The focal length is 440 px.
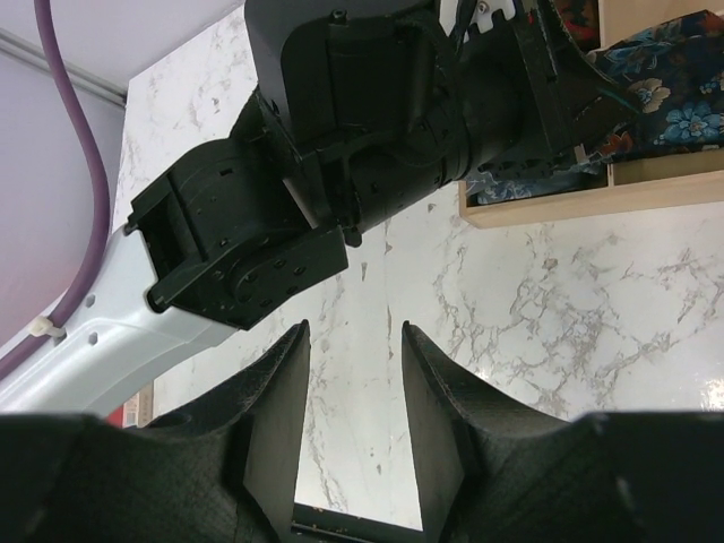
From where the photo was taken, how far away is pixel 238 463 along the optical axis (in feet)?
0.203

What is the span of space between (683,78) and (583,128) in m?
0.074

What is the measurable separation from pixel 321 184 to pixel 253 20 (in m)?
0.064

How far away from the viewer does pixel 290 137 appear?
6.91 inches

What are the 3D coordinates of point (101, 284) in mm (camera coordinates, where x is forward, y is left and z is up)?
(202, 119, -5)

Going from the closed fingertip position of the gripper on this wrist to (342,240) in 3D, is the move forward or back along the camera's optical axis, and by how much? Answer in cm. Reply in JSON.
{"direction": "forward", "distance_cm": 5.0}

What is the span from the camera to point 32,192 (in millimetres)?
775

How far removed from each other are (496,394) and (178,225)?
158 millimetres

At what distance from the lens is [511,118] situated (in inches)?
9.02

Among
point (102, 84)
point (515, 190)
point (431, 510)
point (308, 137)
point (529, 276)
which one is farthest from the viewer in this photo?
point (102, 84)

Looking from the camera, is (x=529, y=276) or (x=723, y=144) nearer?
(x=723, y=144)

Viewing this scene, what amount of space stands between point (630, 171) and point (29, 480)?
0.363 meters

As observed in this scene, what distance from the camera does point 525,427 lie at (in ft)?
0.218

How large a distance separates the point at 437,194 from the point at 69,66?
0.795 meters

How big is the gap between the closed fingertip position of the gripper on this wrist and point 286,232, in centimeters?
5.9

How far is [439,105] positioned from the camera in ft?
0.683

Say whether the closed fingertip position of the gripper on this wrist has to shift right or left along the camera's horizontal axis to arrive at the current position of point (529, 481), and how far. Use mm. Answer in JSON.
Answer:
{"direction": "right", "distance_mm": 20}

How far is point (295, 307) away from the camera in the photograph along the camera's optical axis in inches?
20.46

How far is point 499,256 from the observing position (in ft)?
1.288

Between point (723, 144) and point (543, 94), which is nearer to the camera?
point (543, 94)

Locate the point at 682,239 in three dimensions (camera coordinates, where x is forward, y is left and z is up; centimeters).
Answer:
(31.8, -23.4, 2.4)

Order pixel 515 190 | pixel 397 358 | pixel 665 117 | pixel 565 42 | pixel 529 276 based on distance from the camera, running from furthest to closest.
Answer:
pixel 397 358, pixel 529 276, pixel 515 190, pixel 665 117, pixel 565 42

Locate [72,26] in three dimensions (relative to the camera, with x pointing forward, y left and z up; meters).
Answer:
(0.736, 0.483, 0.414)

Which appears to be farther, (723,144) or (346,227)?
(723,144)

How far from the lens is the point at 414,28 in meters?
0.150

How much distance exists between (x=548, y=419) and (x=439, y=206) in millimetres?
375

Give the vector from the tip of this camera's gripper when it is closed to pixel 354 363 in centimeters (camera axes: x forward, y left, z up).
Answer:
(31.2, 0.4, -7.4)
